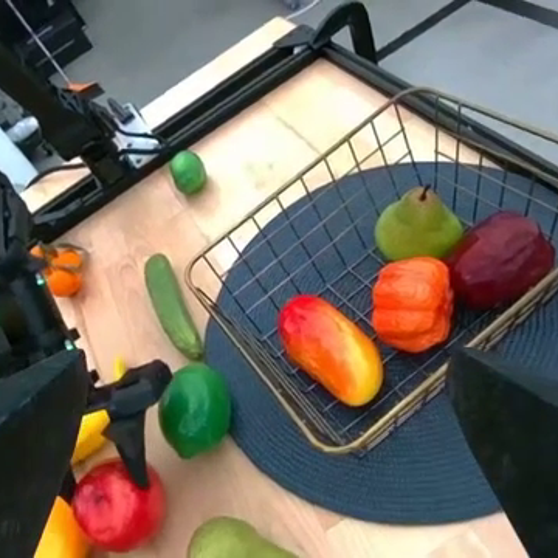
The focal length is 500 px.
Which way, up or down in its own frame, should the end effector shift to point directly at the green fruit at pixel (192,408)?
down
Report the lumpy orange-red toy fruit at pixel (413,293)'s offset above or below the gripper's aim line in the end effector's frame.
9.3 centimeters down
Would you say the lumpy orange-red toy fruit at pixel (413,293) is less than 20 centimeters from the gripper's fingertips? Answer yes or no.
no
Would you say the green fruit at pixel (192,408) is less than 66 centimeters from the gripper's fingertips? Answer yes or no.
yes
